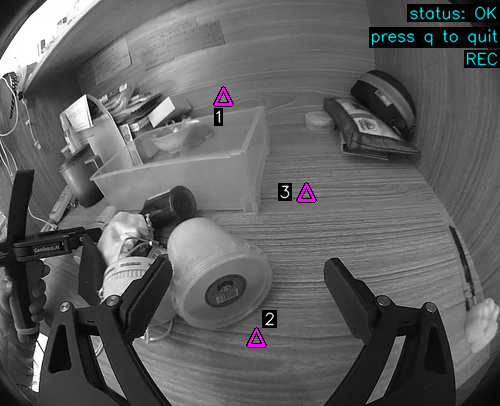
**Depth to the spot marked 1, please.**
38 cm

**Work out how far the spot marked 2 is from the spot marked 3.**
17 cm

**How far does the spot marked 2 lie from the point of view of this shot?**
12 cm

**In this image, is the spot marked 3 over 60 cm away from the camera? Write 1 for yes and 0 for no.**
0

